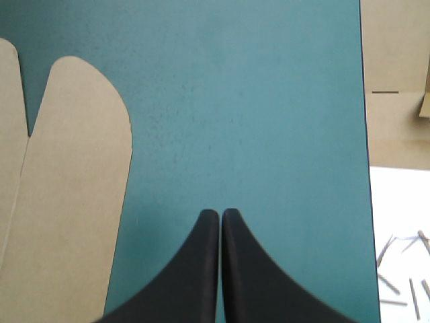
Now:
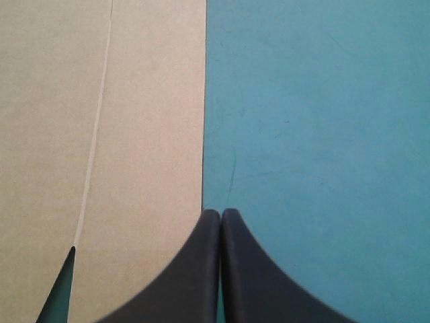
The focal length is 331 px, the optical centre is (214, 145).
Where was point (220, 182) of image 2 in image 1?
out of view
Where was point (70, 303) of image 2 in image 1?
out of view
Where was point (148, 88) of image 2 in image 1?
[46, 276]
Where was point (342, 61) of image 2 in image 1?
hidden
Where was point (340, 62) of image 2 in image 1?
hidden
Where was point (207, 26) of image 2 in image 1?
[122, 205]
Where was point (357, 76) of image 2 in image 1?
hidden
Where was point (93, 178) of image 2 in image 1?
out of view
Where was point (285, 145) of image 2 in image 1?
out of view
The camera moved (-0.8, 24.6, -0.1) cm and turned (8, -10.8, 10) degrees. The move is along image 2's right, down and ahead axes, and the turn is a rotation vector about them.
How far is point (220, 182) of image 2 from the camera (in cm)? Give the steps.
Match in image 1: out of view, so can't triangulate
Depth ~ 28.8 cm
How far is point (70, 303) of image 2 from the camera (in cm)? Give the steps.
Match in image 1: out of view, so can't triangulate
Depth ~ 25.2 cm
